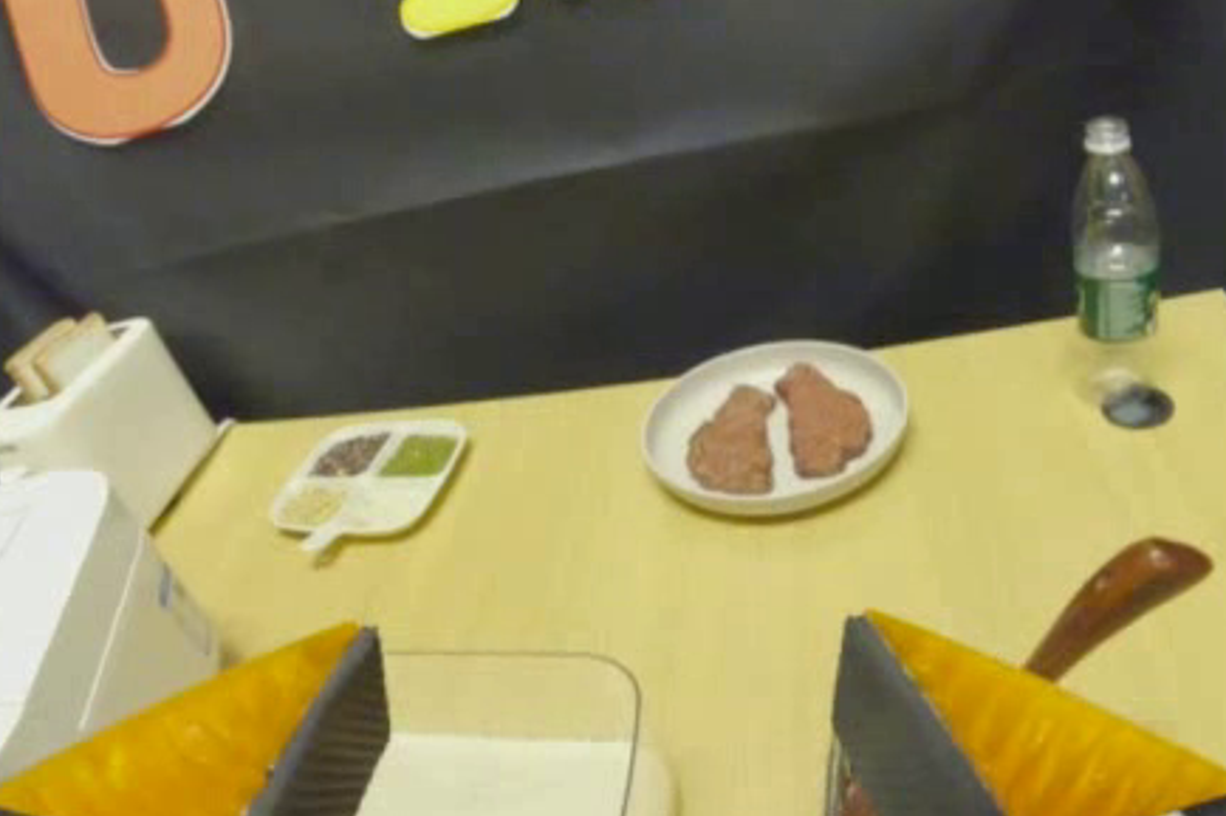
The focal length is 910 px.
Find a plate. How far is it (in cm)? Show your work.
Position in the image: (761, 362)
Edge pixels: (645, 429), (905, 429)
Span in the image = 905 - 645 = 260 px
Physical span ≈ 20.3 cm
Depth = focal length * physical span / span in the image = 910 * 20.3 / 260 = 71.0 cm
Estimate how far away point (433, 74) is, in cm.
84.2
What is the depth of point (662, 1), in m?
0.791
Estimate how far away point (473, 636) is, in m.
0.552
